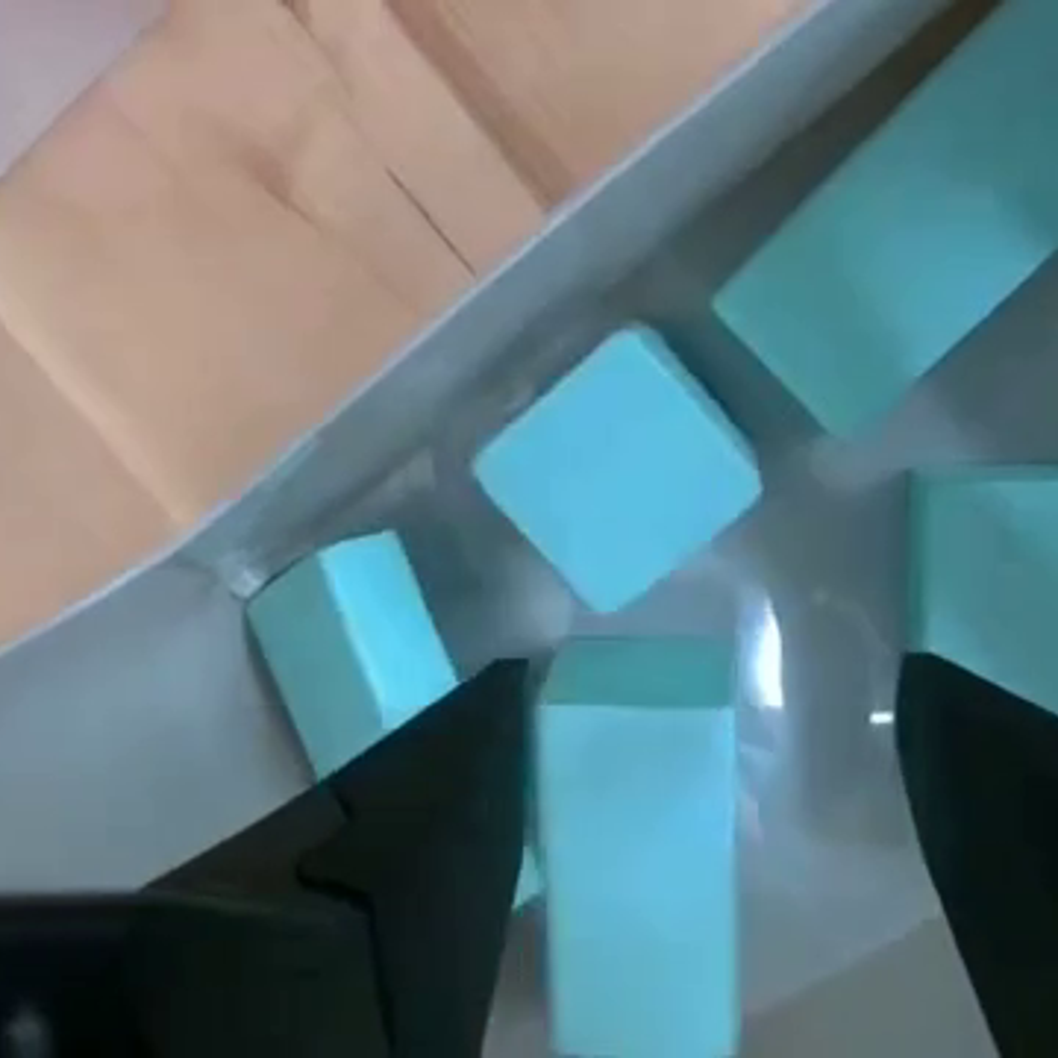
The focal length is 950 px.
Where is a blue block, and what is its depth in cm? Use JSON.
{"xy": [1033, 130], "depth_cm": 12.7}
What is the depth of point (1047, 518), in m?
0.141
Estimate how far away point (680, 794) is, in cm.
14.1
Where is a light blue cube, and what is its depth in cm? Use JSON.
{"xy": [621, 474], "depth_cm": 13.3}
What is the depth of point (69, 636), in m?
0.111
